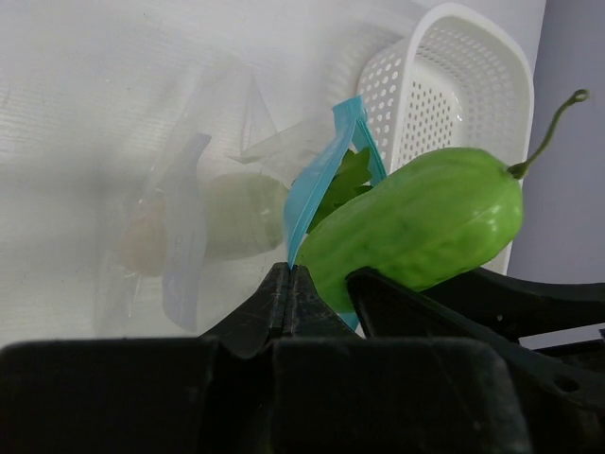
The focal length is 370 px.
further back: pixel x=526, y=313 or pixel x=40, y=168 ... pixel x=40, y=168
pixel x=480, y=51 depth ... 0.39 metres
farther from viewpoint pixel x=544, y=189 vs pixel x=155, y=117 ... pixel x=544, y=189
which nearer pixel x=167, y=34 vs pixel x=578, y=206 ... pixel x=167, y=34
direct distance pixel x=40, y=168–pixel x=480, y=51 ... 0.42 metres
